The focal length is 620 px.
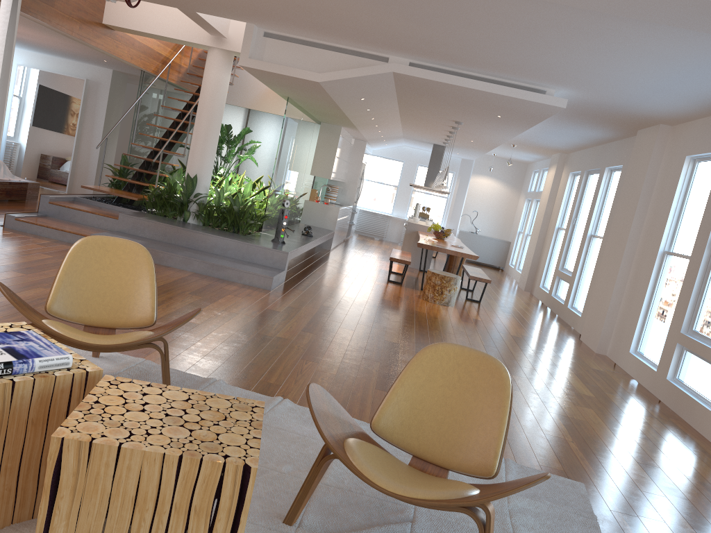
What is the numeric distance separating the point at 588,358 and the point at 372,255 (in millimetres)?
5925

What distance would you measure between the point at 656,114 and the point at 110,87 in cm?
903

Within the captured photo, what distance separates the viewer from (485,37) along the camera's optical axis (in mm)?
5025

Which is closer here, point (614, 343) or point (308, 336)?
point (308, 336)

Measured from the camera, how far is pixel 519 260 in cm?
1389

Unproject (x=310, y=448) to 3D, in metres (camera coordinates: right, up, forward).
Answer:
(-0.23, -0.91, 3.06)

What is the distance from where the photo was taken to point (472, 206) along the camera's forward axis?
51.4 ft

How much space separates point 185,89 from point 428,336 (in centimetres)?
706

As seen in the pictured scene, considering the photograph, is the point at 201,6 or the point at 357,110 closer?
the point at 201,6

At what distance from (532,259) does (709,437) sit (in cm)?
729

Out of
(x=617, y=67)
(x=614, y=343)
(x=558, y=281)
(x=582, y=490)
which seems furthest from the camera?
(x=558, y=281)

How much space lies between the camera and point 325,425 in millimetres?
2280

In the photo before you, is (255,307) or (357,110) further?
(357,110)

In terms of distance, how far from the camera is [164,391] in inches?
81.2

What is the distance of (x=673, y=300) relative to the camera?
6.03m

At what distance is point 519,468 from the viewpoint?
3389 mm

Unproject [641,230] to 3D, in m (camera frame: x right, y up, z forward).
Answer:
(3.27, 0.42, 7.05)

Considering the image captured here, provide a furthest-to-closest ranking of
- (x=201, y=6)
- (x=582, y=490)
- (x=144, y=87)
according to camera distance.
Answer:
(x=144, y=87), (x=201, y=6), (x=582, y=490)

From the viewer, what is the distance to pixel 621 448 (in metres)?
4.11

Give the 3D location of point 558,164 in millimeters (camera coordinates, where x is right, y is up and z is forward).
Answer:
(3826, 1930, 11601)

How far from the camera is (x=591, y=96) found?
6.31m

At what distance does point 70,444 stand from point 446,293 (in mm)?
6816

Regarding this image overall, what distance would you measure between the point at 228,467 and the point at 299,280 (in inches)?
236
